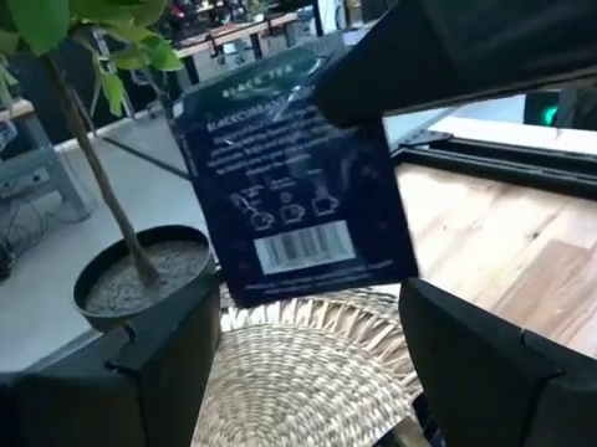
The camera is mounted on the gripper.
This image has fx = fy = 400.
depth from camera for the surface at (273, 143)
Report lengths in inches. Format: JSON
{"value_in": 4.7}
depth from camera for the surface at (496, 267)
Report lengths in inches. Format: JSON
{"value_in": 15.7}
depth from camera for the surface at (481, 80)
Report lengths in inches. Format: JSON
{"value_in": 3.6}
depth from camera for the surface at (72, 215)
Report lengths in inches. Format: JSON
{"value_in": 117.5}
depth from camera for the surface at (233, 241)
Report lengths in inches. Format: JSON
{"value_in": 5.2}
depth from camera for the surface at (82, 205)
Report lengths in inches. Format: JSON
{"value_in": 114.8}
